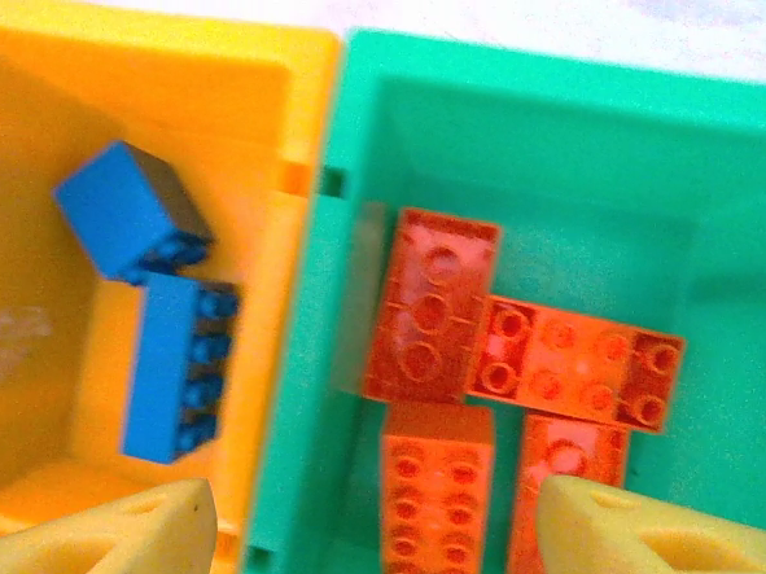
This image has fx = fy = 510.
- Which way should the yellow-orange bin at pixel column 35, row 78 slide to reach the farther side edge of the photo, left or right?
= right
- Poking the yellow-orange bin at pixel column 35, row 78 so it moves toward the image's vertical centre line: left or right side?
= left
